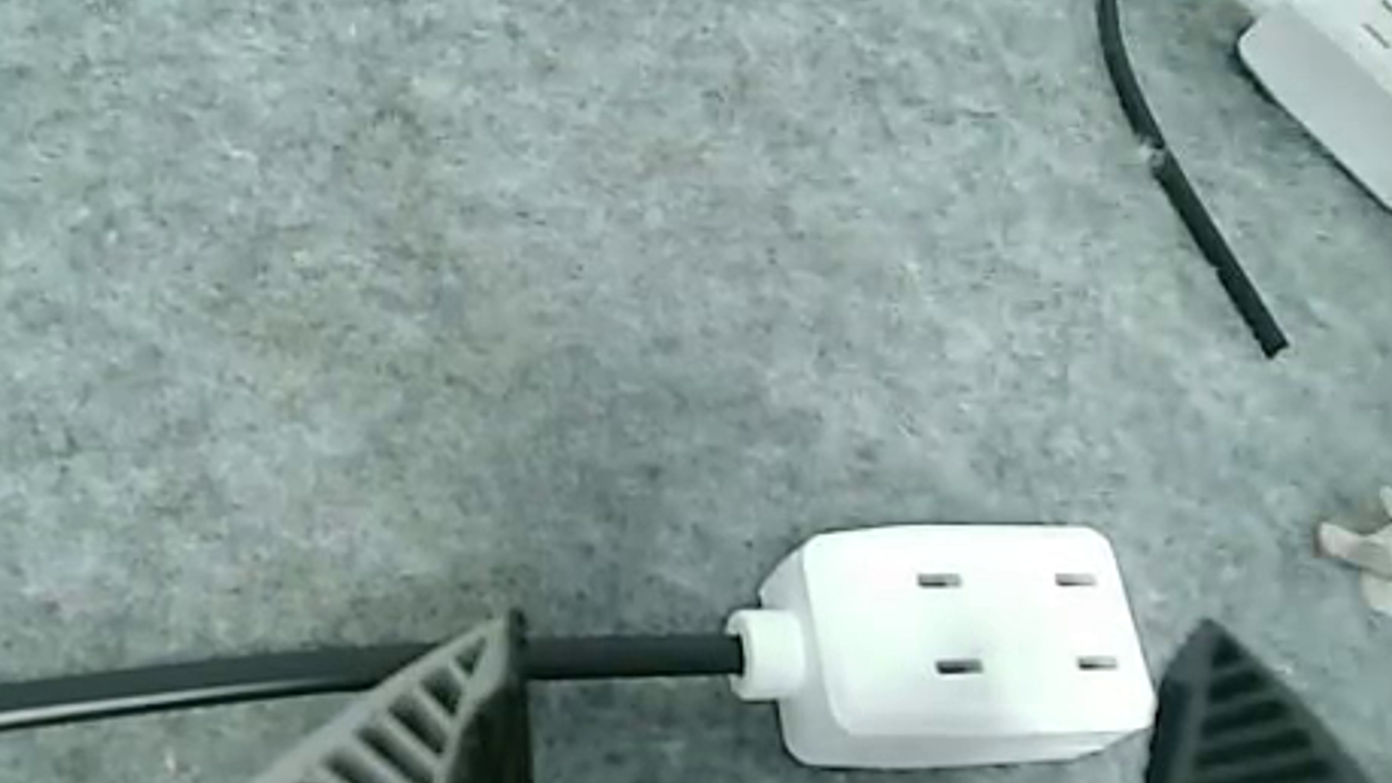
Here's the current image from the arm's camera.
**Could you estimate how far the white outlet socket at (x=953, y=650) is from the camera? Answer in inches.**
approx. 7.0in

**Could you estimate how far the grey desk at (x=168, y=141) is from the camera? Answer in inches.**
approx. 7.8in

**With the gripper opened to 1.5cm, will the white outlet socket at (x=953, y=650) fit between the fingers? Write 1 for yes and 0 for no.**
0

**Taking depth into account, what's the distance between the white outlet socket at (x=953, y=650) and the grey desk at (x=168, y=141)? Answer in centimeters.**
approx. 13.2cm

